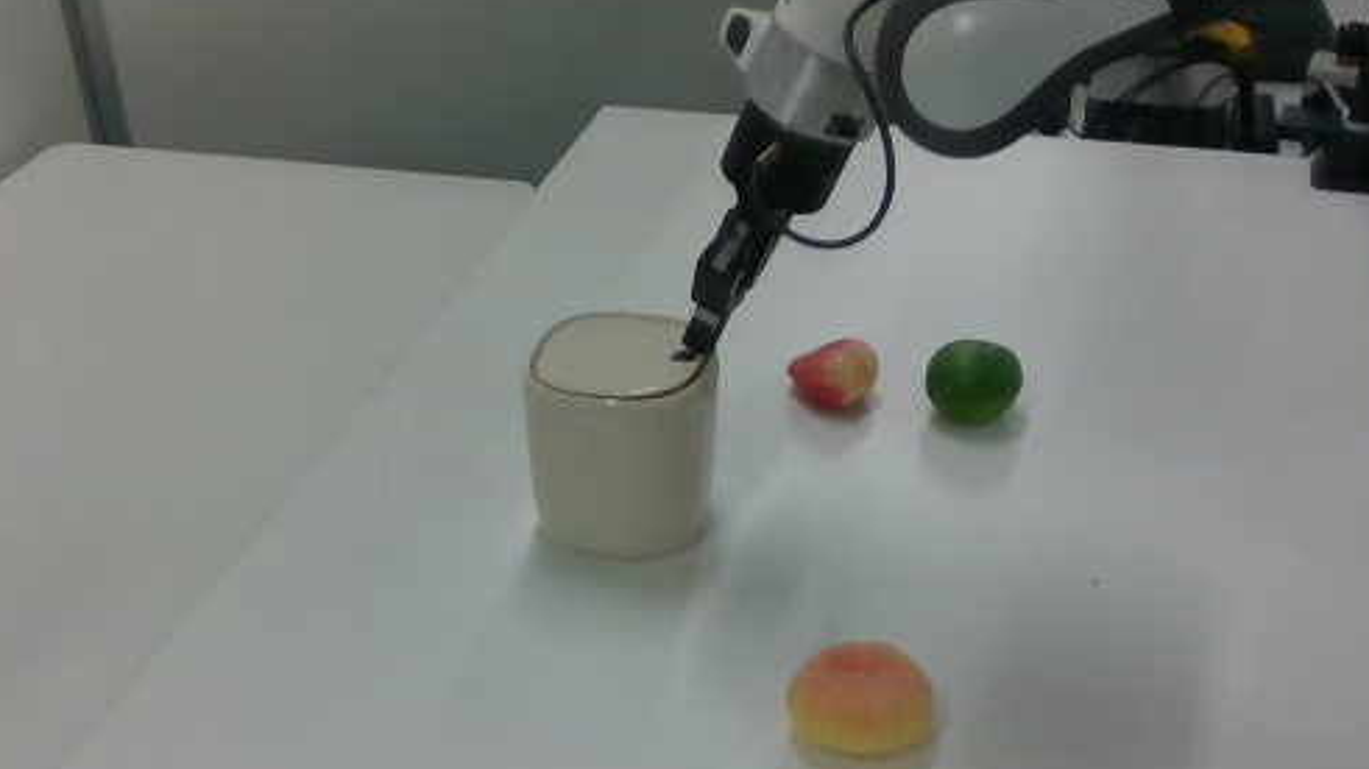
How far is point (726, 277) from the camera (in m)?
1.083
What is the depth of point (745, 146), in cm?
106.7
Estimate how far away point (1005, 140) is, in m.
0.917
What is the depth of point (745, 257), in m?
1.104
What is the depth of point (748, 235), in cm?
108.3
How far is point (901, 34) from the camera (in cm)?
91.1
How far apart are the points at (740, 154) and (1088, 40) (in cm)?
25.1
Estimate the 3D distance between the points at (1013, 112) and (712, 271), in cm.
23.8
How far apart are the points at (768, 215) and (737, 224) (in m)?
0.020
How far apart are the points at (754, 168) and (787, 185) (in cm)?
2.3
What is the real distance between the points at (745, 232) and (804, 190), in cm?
4.5
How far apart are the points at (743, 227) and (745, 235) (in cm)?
0.6
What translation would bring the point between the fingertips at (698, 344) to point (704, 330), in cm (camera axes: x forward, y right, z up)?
-2.2, 0.1, 0.7
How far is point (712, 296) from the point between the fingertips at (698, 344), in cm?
6.1
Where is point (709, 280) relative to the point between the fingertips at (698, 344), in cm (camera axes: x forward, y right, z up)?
-8.0, -0.2, 3.1
